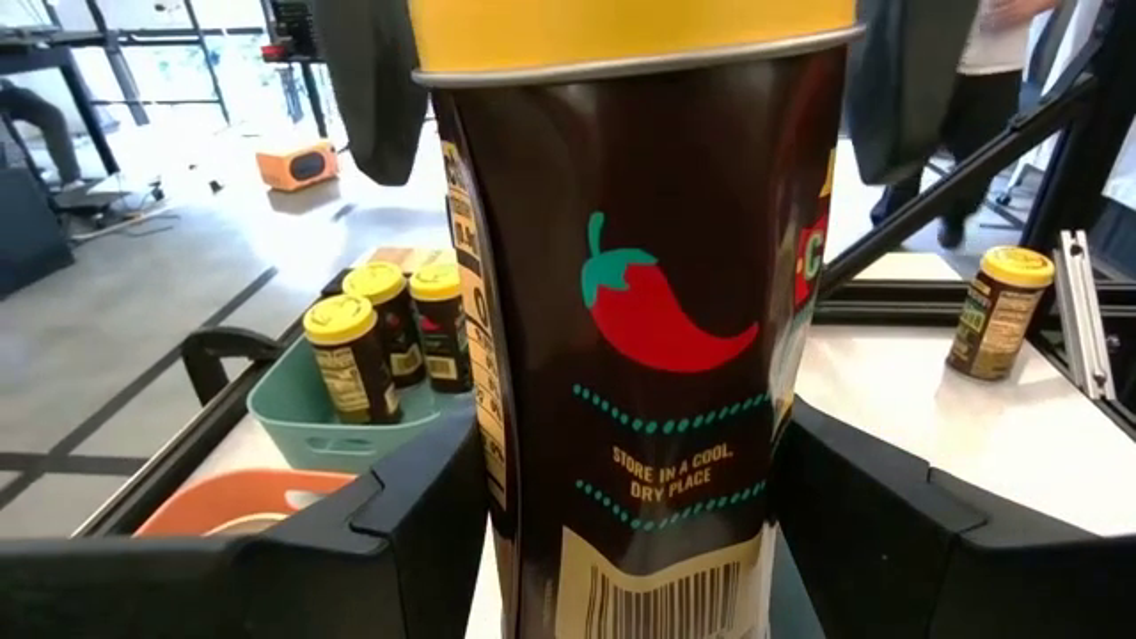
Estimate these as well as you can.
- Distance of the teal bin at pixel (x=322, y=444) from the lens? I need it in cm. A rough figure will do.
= 37
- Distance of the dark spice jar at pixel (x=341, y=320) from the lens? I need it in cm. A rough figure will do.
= 41
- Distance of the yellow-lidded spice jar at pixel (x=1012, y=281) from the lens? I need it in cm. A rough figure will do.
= 45
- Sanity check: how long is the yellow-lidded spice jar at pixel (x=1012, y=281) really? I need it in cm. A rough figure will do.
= 11
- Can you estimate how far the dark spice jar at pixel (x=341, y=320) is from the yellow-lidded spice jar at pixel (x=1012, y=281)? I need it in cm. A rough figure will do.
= 52
